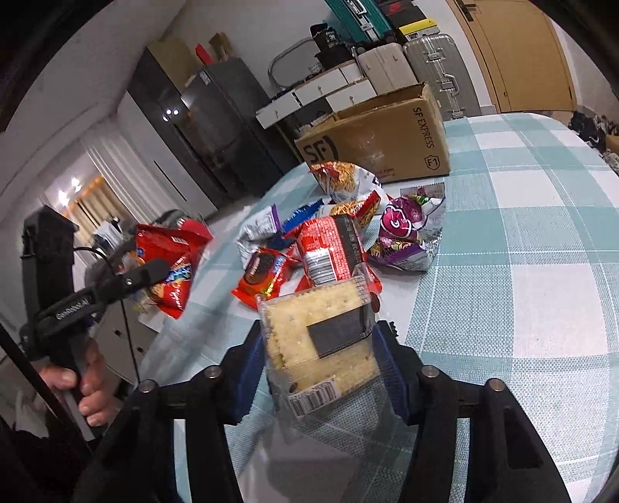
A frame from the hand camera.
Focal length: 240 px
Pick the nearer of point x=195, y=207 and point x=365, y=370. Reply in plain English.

Between point x=195, y=207 and point x=365, y=370, the one more in the foreground is point x=365, y=370.

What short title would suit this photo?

Gripper reaching for packaged snacks

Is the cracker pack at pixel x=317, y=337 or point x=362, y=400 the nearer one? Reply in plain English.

Out of the cracker pack at pixel x=317, y=337 and point x=362, y=400, closest to the camera is the cracker pack at pixel x=317, y=337.

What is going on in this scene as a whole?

Two dark gripper jaws reach toward a clear packet of crackers on a table with a checked cloth. Behind it are a pile of colourful snack packets and a cardboard box, with luggage and a door further back. At the left, a hand holds another gripper device near a red packet.

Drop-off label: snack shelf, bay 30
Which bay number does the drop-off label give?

Bay 30

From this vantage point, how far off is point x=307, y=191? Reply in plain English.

The camera is separated from point x=307, y=191 by 513 mm.

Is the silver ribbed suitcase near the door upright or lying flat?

Upright

